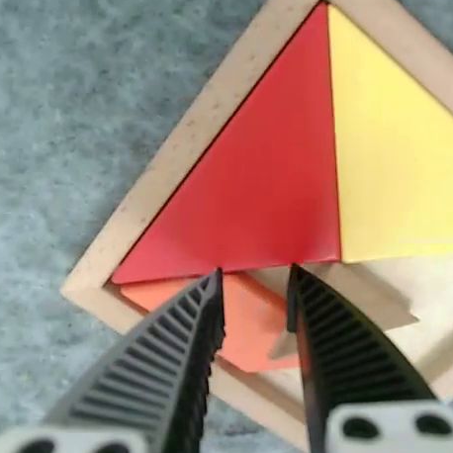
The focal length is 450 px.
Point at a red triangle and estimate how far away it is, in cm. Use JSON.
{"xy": [255, 207], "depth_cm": 12.5}
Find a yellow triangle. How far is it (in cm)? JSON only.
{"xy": [424, 190], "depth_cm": 12.3}
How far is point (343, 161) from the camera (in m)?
0.121
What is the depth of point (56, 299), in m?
0.147
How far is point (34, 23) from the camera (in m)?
0.120
